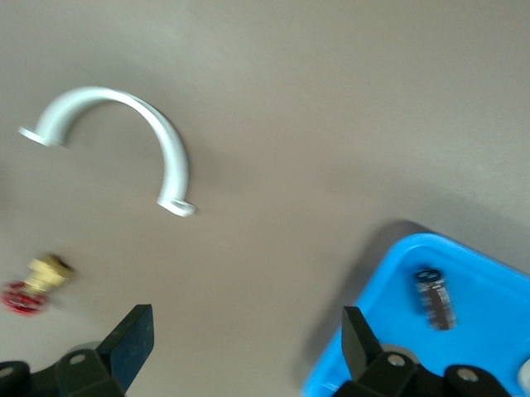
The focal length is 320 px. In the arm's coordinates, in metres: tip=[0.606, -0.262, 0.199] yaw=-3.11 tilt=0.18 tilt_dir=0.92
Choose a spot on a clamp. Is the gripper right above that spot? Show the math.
Clamp: at (172, 152)
Where the gripper would land: (279, 216)
Error right in the picture ≈ -0.108 m
Error up in the picture ≈ 0.074 m
Picture right, in the arm's axes = (cos(yaw), sin(yaw)) = (cos(-3.11), sin(-3.11)) = (-1.000, -0.032)
Picture up, in the arm's axes = (-sin(yaw), cos(yaw)) = (0.032, -1.000)
Move = error right × picture right + error up × picture up = -0.108 × (-1.000, -0.032) + 0.074 × (0.032, -1.000) = (0.110, -0.071) m
Goal = tip + move = (0.606, -0.262) + (0.110, -0.071) = (0.716, -0.333) m
Distance to move = √(0.110² + (-0.071)²) = 0.131 m
Lined up (within 0.02 m)? 0.131 ≥ 0.02, so no
